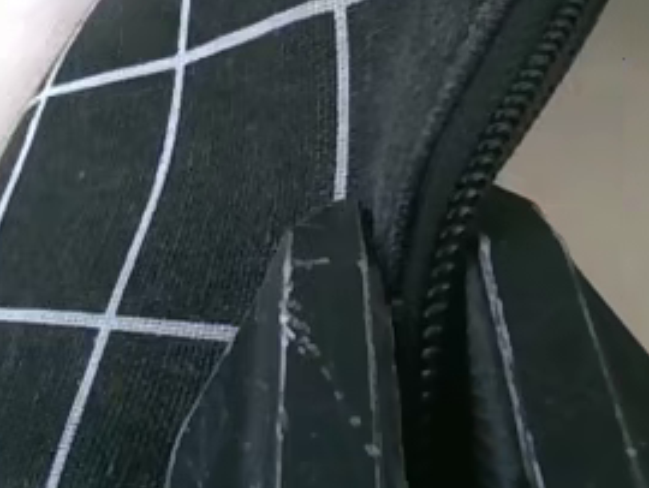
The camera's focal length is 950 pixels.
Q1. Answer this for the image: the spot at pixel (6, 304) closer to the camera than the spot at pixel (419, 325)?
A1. no

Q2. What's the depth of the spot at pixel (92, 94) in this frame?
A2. It's roughly 16.3 cm from the lens.

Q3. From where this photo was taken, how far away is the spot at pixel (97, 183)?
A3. Roughly 14.7 cm.

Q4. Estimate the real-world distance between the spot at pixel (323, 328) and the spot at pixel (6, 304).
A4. Around 9.1 cm.

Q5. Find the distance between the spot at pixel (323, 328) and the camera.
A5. Its depth is about 6.9 cm.

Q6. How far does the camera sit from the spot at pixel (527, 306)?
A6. I'd say 7.0 cm.

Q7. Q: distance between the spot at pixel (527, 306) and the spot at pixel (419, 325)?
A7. Estimated: 0.9 cm.

